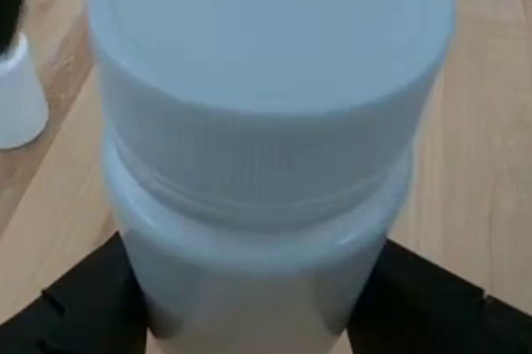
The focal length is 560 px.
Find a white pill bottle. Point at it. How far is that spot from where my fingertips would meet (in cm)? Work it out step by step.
Where the fingertips would meet: pixel (242, 248), depth: about 10.9 cm
White pill bottle: pixel (262, 98), depth: about 4.8 cm
Ahead = object depth - fingertip depth = 4.8 - 10.9 = -6.1 cm
Right of the fingertips: about -0.4 cm
Down from the fingertips: about -2.3 cm
Straight-line distance = sqrt(ahead^2 + right^2 + down^2) = sqrt((-6.1)^2 + (-0.4)^2 + (-2.3)^2) = 6.5 cm
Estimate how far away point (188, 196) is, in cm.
5.8
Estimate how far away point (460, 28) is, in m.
0.33
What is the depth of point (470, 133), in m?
0.28
